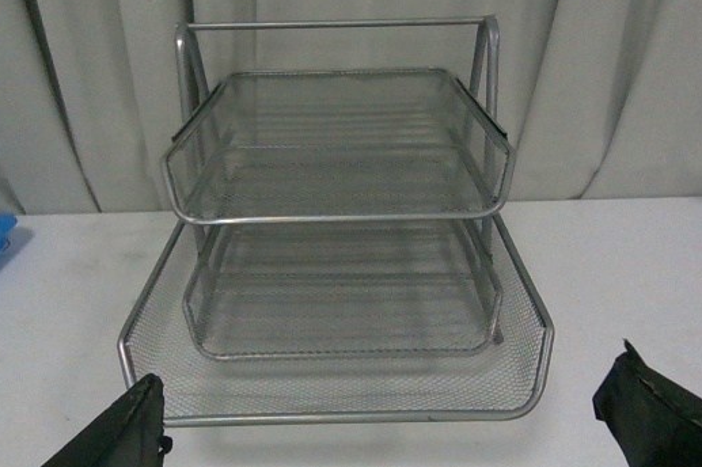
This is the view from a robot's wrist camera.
> Could you estimate how far the rack at 333,215 is from the fingertips of the gripper, in centimetres? Answer in JSON.
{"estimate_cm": 25}
